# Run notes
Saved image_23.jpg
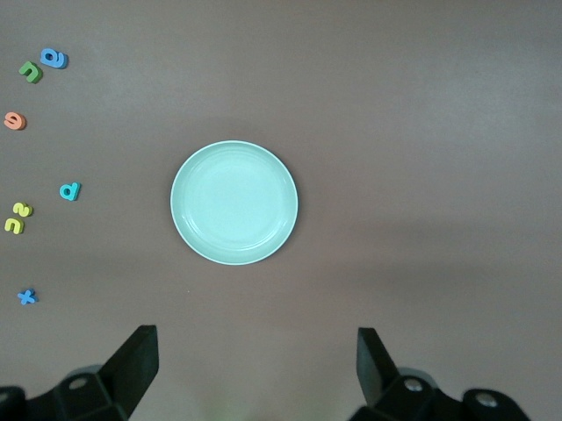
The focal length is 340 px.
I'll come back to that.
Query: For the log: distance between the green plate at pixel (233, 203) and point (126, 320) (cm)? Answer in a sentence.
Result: The direct distance between the green plate at pixel (233, 203) and point (126, 320) works out to 29.1 centimeters.
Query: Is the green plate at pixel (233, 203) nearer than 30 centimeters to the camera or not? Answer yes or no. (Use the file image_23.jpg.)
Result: No
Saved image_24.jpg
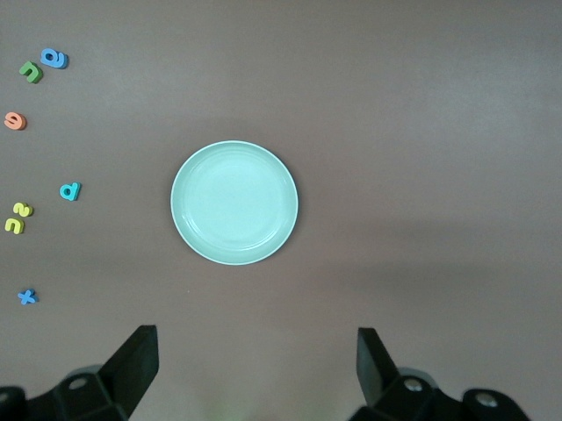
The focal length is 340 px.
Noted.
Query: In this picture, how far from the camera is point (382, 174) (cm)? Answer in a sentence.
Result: From where the picture was taken, point (382, 174) is about 55.1 centimeters away.
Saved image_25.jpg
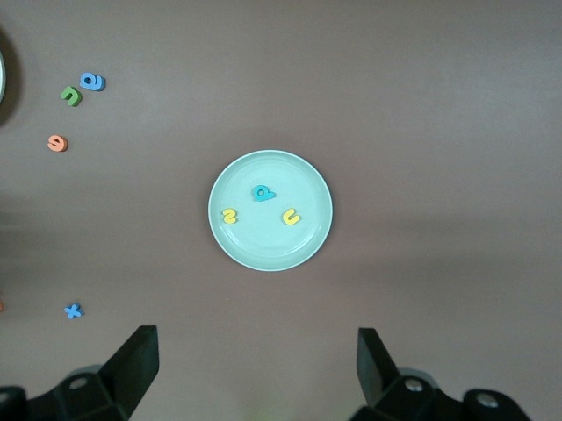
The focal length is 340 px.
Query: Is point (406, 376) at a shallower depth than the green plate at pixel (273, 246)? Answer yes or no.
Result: Yes
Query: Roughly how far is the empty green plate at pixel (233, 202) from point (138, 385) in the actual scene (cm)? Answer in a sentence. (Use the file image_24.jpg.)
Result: A straight line from the empty green plate at pixel (233, 202) to point (138, 385) would be 43.2 centimeters long.
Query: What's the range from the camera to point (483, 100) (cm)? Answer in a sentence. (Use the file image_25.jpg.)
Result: The range from the camera to point (483, 100) is 53.2 centimeters.
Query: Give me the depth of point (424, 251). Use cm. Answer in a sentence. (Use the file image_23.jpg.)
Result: Point (424, 251) has a depth from the camera of 57.7 centimeters.
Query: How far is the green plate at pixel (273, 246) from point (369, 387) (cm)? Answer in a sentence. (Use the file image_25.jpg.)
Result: Measured point to point, the green plate at pixel (273, 246) and point (369, 387) are 45.5 centimeters apart.
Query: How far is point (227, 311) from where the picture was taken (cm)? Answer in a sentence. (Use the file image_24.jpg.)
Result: Point (227, 311) has a depth from the camera of 59.9 centimeters.
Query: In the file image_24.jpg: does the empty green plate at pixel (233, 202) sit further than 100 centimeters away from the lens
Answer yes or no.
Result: No
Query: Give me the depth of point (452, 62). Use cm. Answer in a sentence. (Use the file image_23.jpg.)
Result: Seen from the camera, point (452, 62) lies at a depth of 51.6 centimeters.
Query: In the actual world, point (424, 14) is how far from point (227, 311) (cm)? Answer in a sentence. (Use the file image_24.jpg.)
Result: Measured in 3D, the distance from point (424, 14) to point (227, 311) is 57.0 centimeters.
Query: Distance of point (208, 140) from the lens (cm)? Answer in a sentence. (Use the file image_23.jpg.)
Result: From where the picture was taken, point (208, 140) is about 53.9 centimeters away.
